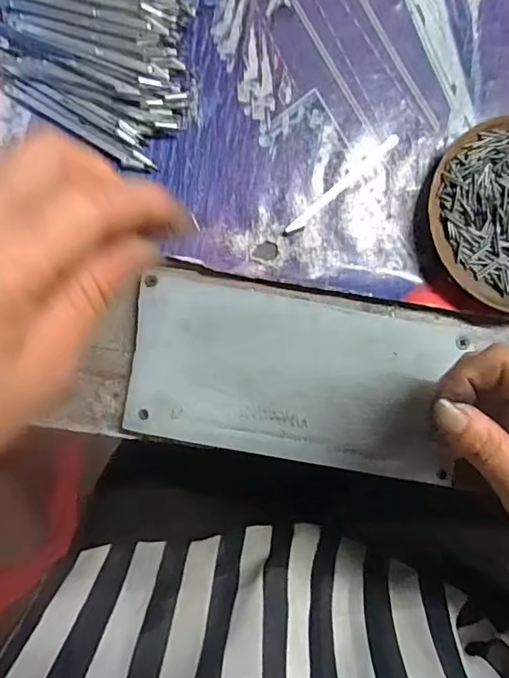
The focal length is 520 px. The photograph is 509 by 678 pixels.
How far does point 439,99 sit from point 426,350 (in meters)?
0.158

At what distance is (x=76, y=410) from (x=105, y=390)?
2.0 centimetres

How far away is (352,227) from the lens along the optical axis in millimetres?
318

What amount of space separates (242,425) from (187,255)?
0.347 feet

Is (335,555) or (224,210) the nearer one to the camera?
(224,210)

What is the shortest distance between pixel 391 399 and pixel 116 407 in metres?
0.163

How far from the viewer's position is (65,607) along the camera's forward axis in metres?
0.307

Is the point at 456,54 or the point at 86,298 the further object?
the point at 456,54

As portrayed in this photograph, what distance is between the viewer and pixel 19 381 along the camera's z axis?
0.539 ft

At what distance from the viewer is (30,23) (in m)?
0.287

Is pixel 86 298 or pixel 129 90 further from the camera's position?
pixel 129 90

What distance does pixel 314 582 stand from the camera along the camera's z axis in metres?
0.347

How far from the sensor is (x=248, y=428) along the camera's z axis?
0.302 m

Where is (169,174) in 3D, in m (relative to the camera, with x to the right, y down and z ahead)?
(-0.051, -0.099, 0.312)

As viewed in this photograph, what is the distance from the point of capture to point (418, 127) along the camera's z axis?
323 millimetres

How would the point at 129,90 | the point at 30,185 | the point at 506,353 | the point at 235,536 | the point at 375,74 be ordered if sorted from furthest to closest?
1. the point at 235,536
2. the point at 375,74
3. the point at 129,90
4. the point at 506,353
5. the point at 30,185

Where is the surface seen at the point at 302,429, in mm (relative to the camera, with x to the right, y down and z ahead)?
(28, 53, 305)

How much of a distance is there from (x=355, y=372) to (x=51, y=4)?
0.267m

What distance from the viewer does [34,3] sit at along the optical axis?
28.4 cm

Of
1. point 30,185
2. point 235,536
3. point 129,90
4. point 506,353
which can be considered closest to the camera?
point 30,185

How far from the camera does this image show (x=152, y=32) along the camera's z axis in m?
0.287

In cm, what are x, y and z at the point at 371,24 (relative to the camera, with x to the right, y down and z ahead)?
(7.3, -19.6, 32.3)
